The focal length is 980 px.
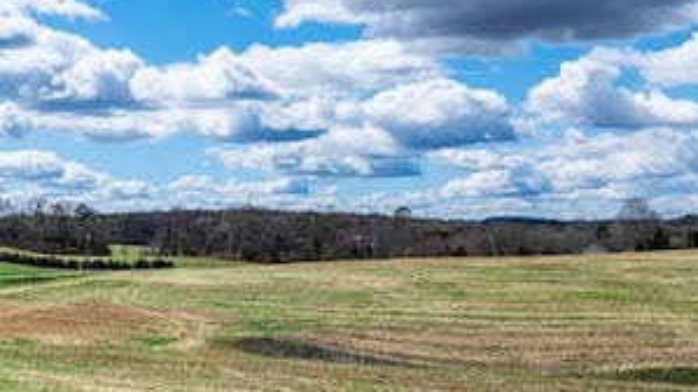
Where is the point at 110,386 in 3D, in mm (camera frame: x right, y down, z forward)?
(-8582, 6887, 34428)

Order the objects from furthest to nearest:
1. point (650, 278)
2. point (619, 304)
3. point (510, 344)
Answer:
point (650, 278), point (619, 304), point (510, 344)

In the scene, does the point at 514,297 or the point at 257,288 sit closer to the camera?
the point at 514,297

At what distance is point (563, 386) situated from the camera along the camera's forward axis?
37903 mm

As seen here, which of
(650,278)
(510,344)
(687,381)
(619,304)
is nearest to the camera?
(687,381)

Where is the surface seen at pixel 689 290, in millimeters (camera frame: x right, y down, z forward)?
(20551, 5860, 62726)

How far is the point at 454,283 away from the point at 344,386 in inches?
1397

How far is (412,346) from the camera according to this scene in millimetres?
48419

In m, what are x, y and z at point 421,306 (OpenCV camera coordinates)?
(4.34, 6.86, 61.01)

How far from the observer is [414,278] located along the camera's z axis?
75.5 meters

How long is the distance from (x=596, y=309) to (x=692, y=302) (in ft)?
18.7

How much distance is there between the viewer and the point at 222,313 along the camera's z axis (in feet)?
203

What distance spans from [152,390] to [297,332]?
19239 millimetres

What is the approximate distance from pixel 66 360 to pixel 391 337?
55.3ft

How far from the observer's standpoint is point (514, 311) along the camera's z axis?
2245 inches

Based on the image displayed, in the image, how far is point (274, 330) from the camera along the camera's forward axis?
5355 centimetres

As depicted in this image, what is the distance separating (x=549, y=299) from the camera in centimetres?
6016

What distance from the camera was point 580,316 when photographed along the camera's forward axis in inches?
2138

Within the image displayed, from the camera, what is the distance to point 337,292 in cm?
6897

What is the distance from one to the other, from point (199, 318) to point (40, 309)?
1426cm

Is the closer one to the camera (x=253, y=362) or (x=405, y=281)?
(x=253, y=362)

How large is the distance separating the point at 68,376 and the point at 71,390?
4.35m
